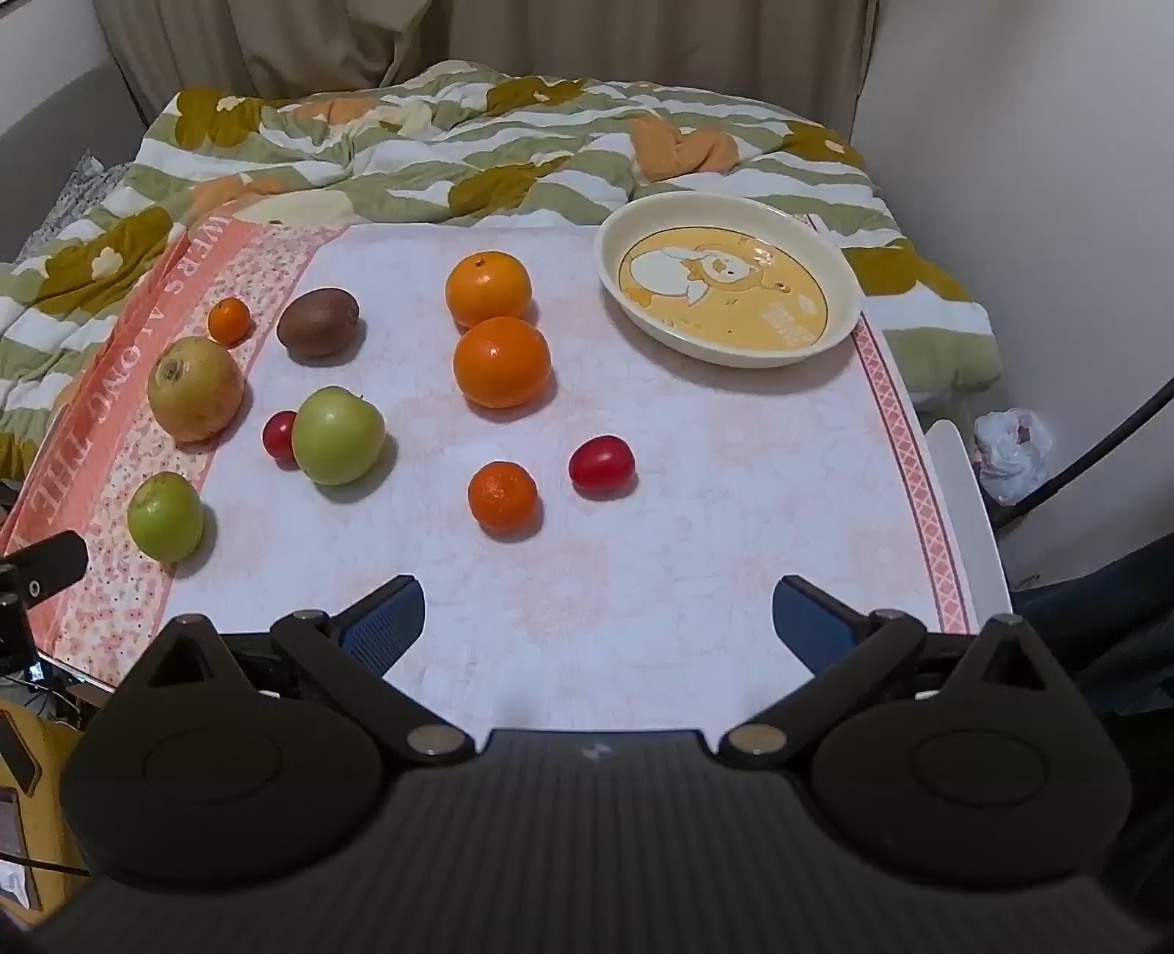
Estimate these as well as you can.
From the camera, how far is the cloth-covered table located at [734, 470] in inches?
12.3 in.

I'd like to know which is nearer the camera: the white bag or the small mandarin.
The small mandarin.

how far is the small mandarin located at [503, 495] from the red tomato located at [602, 466] in real life
[inches]
2.1 in.

